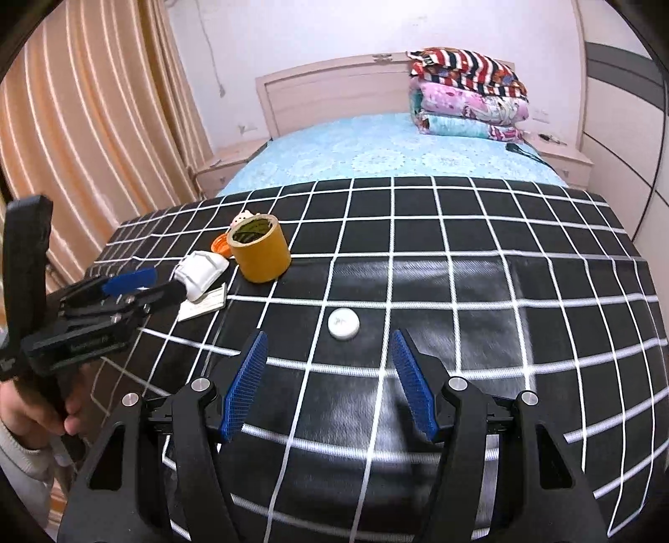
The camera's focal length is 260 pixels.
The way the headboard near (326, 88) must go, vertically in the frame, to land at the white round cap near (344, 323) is down.
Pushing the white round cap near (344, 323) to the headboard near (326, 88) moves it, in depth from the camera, farther
